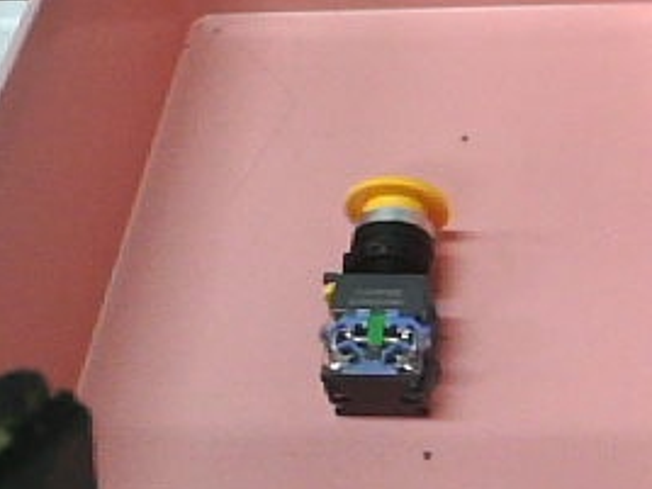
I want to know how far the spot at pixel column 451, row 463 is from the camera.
Approx. 39.1 cm
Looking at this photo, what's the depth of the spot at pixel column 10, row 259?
Approx. 39.5 cm
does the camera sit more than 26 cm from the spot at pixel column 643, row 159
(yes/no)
Yes
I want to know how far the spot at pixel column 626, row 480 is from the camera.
Approx. 37.5 cm
